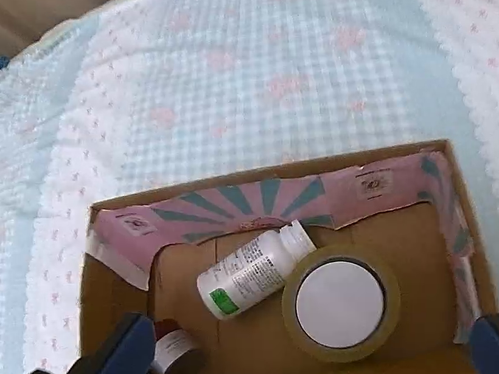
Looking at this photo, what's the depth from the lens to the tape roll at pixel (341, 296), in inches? Around 11.5 inches.
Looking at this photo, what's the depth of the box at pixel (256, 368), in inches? Around 12.2 inches.
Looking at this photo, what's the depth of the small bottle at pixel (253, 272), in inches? Around 12.2 inches.
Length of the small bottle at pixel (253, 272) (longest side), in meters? Around 0.107 meters.
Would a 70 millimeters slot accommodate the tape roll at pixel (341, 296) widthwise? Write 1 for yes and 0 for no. 0
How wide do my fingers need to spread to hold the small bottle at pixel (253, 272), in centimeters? Around 4.8 centimeters.
